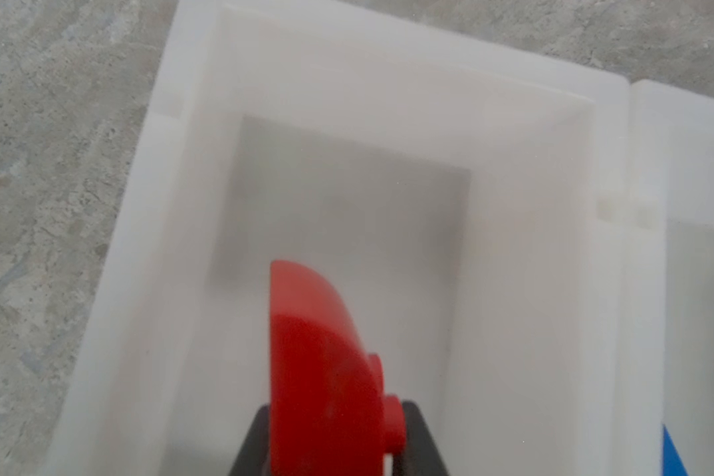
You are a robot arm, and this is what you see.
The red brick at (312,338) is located 0.030 m from the end effector's fingertips.
